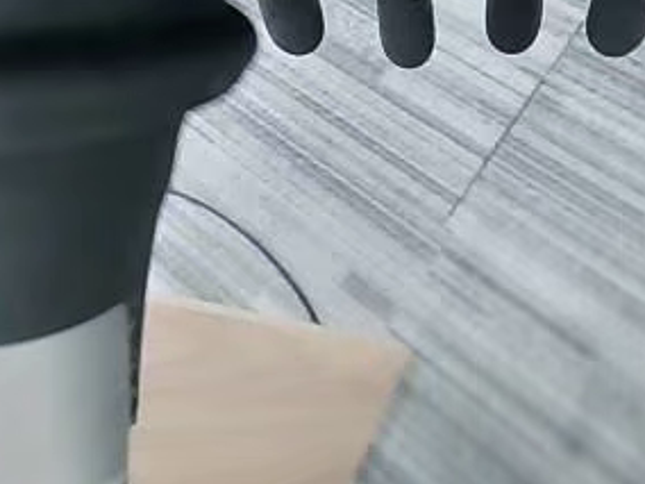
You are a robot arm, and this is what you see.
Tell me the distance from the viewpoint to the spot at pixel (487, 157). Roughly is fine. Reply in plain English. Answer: About 70 cm from the camera.
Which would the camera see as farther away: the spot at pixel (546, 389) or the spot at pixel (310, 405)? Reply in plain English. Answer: The spot at pixel (546, 389) is deeper.
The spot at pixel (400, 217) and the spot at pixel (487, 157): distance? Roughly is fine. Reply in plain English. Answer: It comes to 11 cm.
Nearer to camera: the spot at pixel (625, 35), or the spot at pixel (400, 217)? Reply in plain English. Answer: That would be the spot at pixel (625, 35).
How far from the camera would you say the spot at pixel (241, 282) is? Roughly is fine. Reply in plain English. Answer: About 79 cm from the camera.
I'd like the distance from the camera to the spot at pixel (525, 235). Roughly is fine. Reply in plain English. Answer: Roughly 67 cm from the viewpoint.
